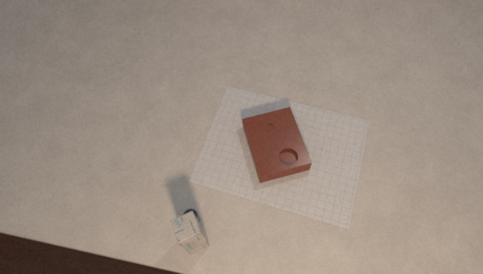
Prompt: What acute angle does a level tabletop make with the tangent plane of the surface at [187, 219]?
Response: 0 deg

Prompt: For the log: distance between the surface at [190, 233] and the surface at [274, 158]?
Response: 23cm

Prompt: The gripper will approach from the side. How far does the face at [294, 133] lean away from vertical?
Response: 90 deg

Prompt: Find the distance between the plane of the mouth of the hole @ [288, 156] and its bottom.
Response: 1cm

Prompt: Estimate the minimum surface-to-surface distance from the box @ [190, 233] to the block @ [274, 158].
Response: 14cm

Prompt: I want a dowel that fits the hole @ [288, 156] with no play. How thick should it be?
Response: 4cm

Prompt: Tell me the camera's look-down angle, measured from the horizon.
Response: 62 deg

